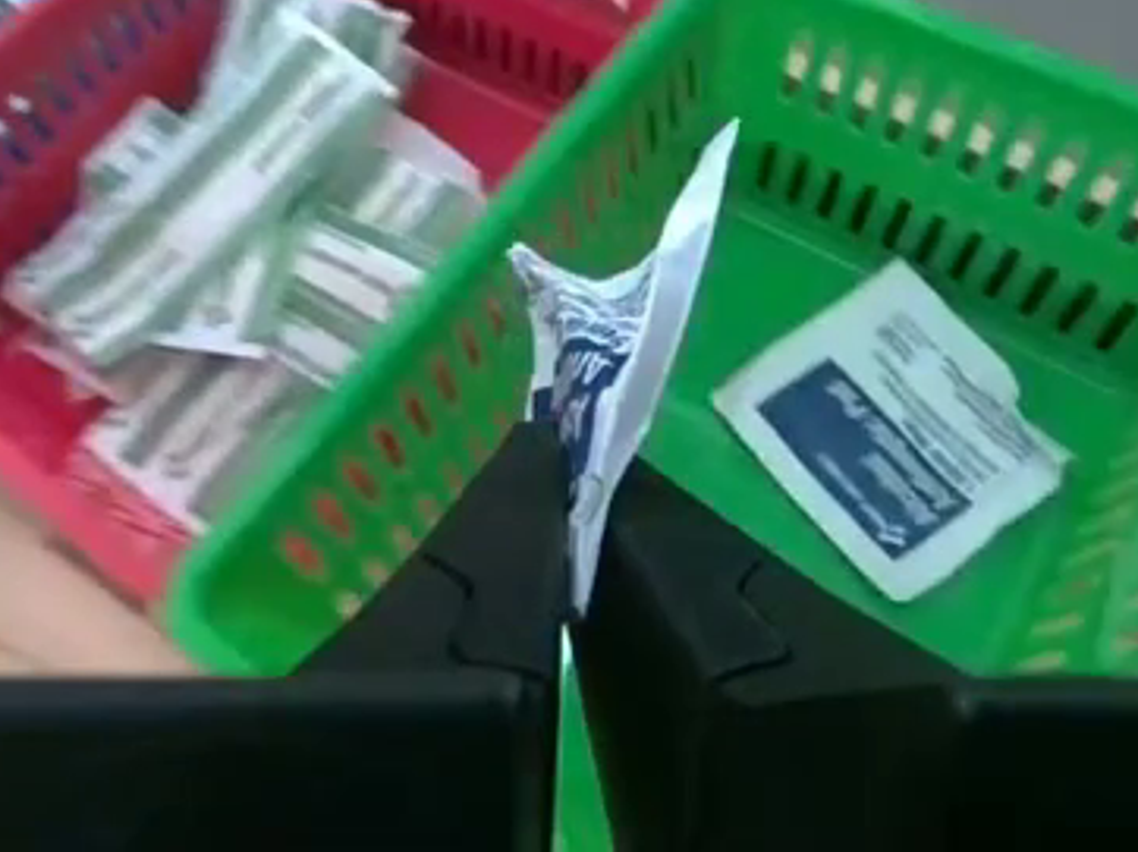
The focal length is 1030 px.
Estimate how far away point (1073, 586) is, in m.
0.17
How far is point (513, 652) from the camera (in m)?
0.06
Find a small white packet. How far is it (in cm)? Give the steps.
Position in the image: (878, 422)
Edges: (809, 325), (989, 540)
Size in the image = sqrt((989 - 809)^2 + (540 - 325)^2) = 280 px
Actual size: about 4.9 cm
Depth = focal length * actual size / size in the image = 1030 * 4.9 / 280 = 18.0 cm
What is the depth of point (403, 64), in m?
0.23
